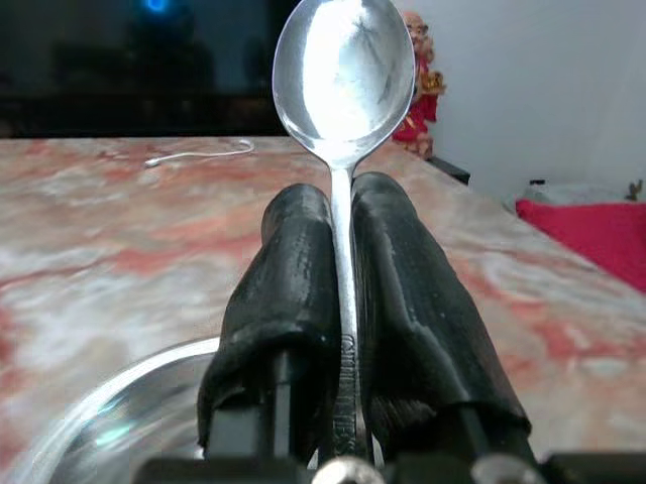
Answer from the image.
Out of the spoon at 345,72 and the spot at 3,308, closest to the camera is the spoon at 345,72.
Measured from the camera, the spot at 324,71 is 12.1 centimetres away.
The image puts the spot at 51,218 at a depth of 47.1 centimetres.
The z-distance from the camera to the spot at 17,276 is 35.6 centimetres.
